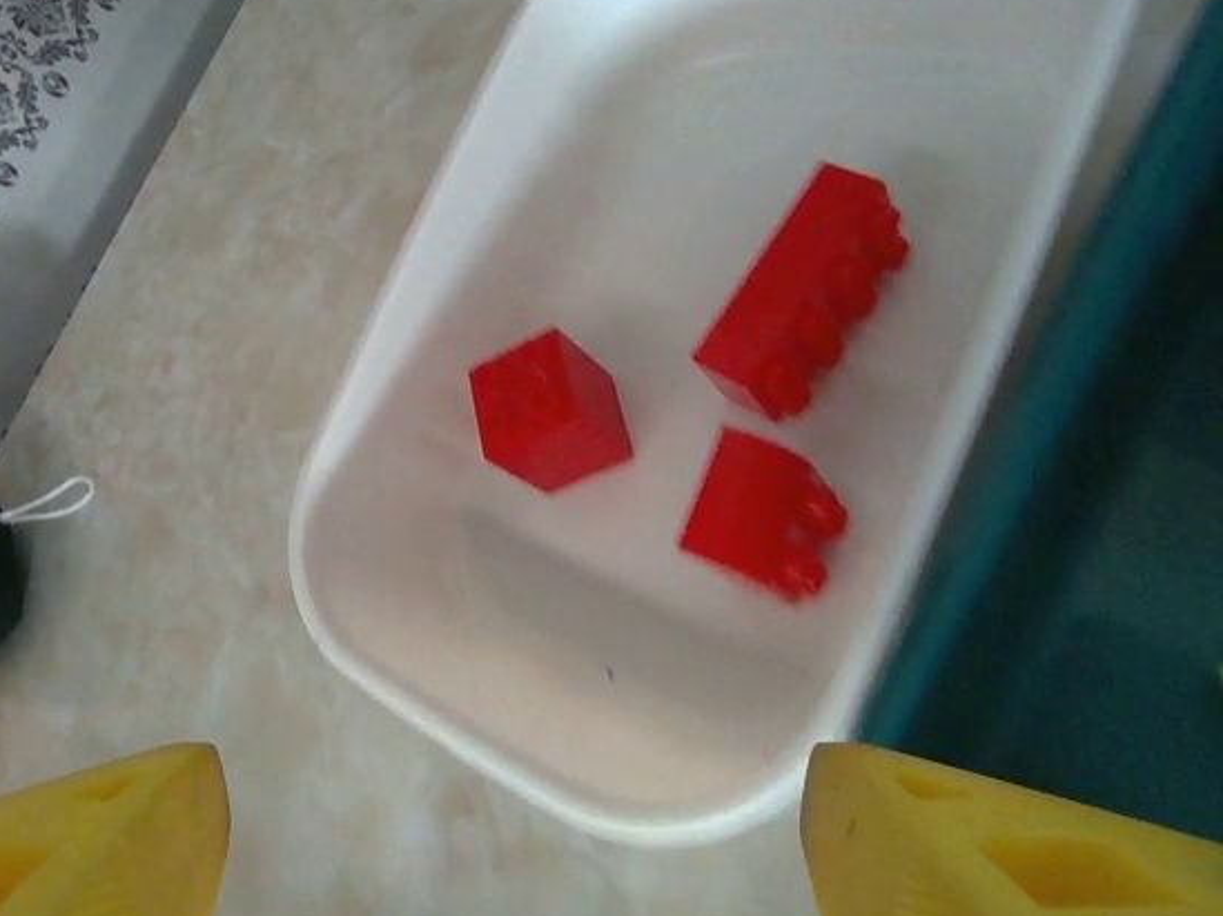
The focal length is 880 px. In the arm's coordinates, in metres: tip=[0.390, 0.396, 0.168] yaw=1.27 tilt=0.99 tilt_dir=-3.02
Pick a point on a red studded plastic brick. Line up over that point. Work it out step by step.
Red studded plastic brick: pixel (765, 520)
Going straight down, the gripper lands at: (765, 810)
Offset right in the image ~ 0.003 m
Offset up in the image ~ 0.062 m
Image right, in the arm's axes = (cos(yaw), sin(yaw)) = (cos(1.27), sin(1.27)) = (0.296, 0.955)
Image up, in the arm's axes = (-sin(yaw), cos(yaw)) = (-0.955, 0.296)
Move = offset right * image right + offset up * image up = 0.003 * (0.296, 0.955) + 0.062 * (-0.955, 0.296) = (-0.058, 0.021) m
New position = tip + move = (0.390, 0.396) + (-0.058, 0.021) = (0.332, 0.417) m
Distance to move = sqrt((-0.058)**2 + 0.021**2) = 0.062 m
Lined up before the move (within 0.02 m)? 0.062 >= 0.02, so no
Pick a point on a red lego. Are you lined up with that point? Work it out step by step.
Red lego: pixel (809, 290)
Going straight down, the gripper lands at: (765, 810)
Offset right in the image ~ 0.019 m
Offset up in the image ~ 0.124 m
Image right, in the arm's axes = (cos(yaw), sin(yaw)) = (cos(1.27), sin(1.27)) = (0.296, 0.955)
Image up, in the arm's axes = (-sin(yaw), cos(yaw)) = (-0.955, 0.296)
Move = offset right * image right + offset up * image up = 0.019 * (0.296, 0.955) + 0.124 * (-0.955, 0.296) = (-0.113, 0.055) m
New position = tip + move = (0.390, 0.396) + (-0.113, 0.055) = (0.277, 0.451) m
Distance to move = sqrt((-0.113)**2 + 0.055**2) = 0.126 m
Lined up (within 0.02 m)? 0.126 >= 0.02, so no
